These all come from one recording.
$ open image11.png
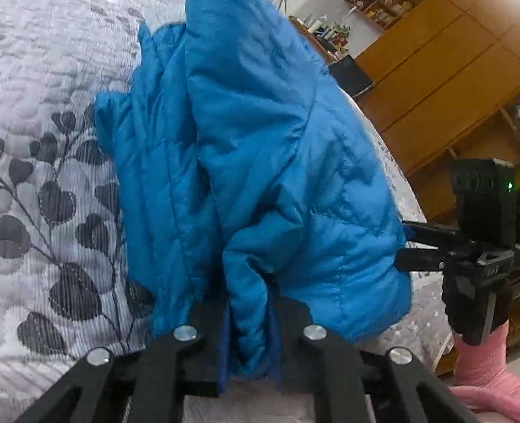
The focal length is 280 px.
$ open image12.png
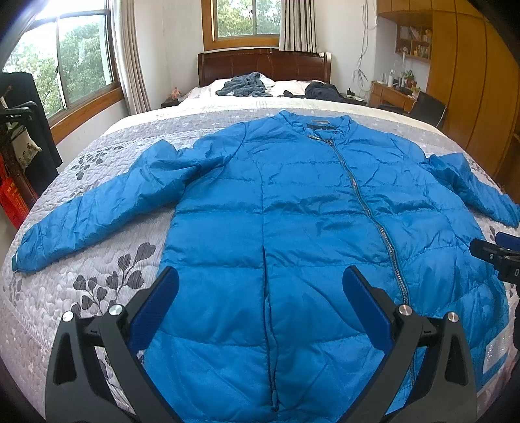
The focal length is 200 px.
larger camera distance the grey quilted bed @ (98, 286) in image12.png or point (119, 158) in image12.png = point (119, 158) in image12.png
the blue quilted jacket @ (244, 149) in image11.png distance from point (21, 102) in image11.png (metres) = 0.16
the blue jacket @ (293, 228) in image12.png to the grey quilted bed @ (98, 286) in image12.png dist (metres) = 0.24
